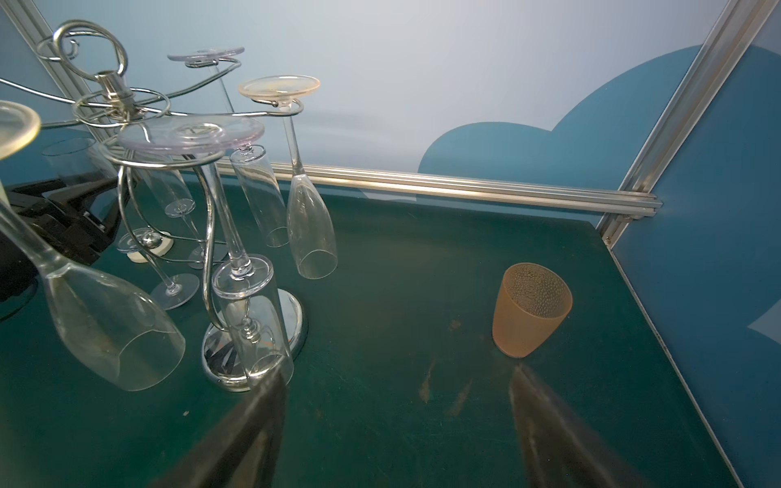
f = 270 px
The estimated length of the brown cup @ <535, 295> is 12.2 cm.
